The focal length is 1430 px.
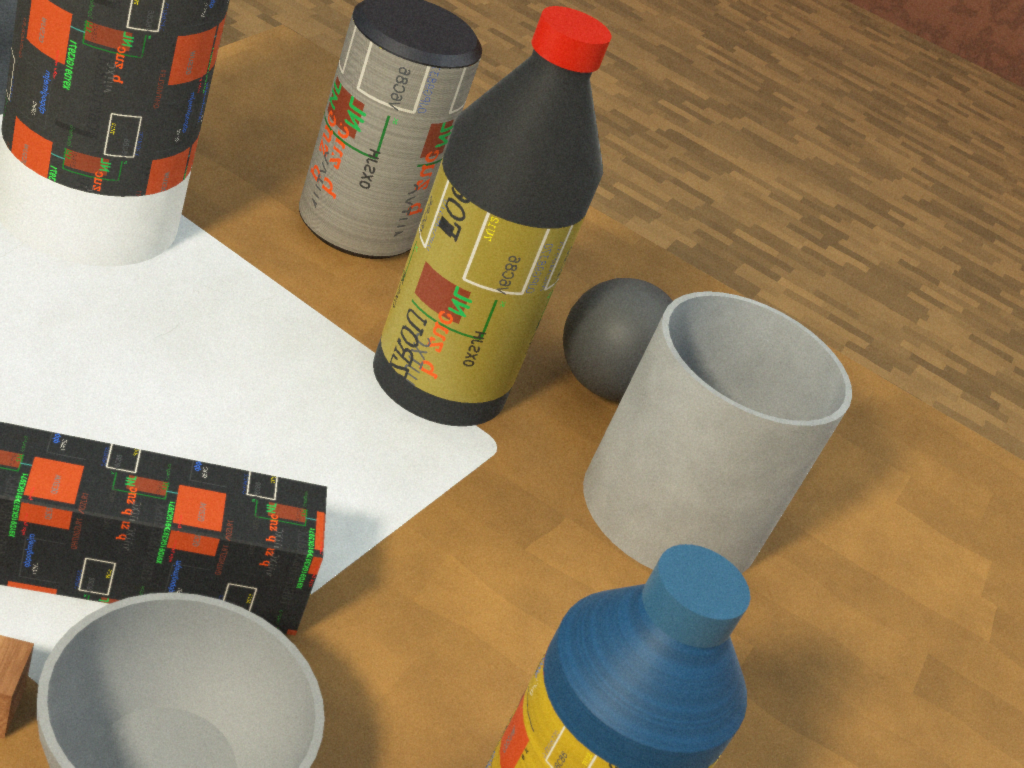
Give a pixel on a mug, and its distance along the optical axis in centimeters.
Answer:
[708, 441], 59.1 centimeters

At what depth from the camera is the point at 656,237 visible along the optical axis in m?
2.508

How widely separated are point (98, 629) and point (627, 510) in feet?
0.808

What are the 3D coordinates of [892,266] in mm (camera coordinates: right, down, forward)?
(727, -224, 2723)

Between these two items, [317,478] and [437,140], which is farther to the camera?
[437,140]

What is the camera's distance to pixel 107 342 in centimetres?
63.1

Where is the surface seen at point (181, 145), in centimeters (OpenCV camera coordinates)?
(-15.2, -10.9, 65.4)

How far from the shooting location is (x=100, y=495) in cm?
50.0

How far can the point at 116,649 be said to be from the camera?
0.480 m

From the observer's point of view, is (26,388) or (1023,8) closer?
(26,388)

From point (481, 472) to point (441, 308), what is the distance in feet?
0.255

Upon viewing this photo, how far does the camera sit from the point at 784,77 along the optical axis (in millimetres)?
3285

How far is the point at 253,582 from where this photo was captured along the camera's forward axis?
0.518 m

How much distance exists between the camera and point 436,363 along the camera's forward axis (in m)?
0.643

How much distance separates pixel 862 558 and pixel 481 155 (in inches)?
10.83

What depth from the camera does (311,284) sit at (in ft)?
2.345

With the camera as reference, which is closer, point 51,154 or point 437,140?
point 51,154

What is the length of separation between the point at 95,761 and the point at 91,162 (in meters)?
0.282
